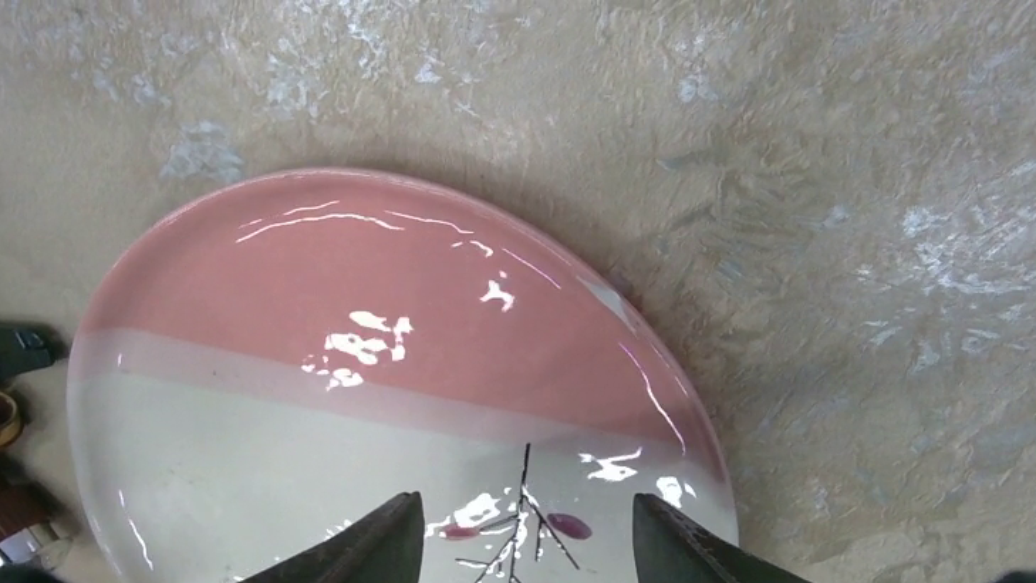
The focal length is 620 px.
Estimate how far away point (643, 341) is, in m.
0.148
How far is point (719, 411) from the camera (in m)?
0.163
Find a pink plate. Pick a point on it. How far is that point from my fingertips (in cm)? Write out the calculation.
Where the fingertips would meet: pixel (524, 501), depth ≈ 14.6 cm
Pink plate: pixel (344, 334), depth ≈ 17.2 cm
Ahead = object depth - fingertip depth = 17.2 - 14.6 = 2.6 cm
Right of the fingertips ≈ -5.1 cm
Down from the fingertips ≈ -4.0 cm
Total distance = sqrt(ahead^2 + right^2 + down^2) = sqrt(2.6^2 + (-5.1)^2 + (-4.0)^2) = 7.0 cm
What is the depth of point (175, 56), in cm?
16.6
